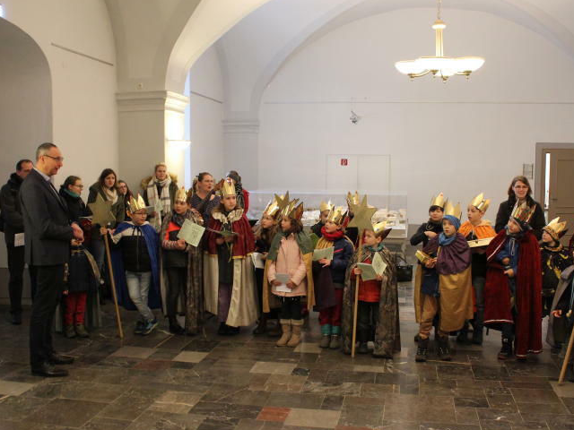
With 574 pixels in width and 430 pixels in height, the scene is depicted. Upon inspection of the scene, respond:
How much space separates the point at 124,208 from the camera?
26.0 ft

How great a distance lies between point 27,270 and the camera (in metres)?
8.14

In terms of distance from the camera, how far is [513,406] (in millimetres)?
5081

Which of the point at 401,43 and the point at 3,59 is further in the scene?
the point at 401,43

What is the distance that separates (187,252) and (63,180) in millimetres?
2234

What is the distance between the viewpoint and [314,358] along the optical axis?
630 cm

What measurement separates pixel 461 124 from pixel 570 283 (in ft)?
32.2

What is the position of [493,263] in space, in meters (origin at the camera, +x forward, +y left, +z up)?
(6.21, -2.01, -0.47)

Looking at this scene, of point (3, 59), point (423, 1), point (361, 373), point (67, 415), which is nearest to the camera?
point (67, 415)

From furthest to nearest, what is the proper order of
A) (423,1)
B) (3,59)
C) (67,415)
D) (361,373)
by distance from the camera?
(423,1), (3,59), (361,373), (67,415)

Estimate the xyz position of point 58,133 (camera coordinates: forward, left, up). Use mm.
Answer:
(8059, 2830, 1006)

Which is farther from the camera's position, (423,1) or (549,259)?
(423,1)

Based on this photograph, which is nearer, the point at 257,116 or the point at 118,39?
the point at 118,39

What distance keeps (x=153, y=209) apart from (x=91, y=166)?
5.12 feet

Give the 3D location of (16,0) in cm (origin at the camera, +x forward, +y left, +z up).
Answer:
(731, 303, 241)

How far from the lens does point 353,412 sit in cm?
496

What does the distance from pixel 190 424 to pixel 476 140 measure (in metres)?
12.0

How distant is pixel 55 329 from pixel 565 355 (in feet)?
17.4

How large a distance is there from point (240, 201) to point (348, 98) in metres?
7.95

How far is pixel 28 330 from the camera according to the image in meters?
7.19

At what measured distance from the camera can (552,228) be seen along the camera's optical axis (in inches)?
255

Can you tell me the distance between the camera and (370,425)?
4.71m

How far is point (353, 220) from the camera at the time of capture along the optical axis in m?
6.34
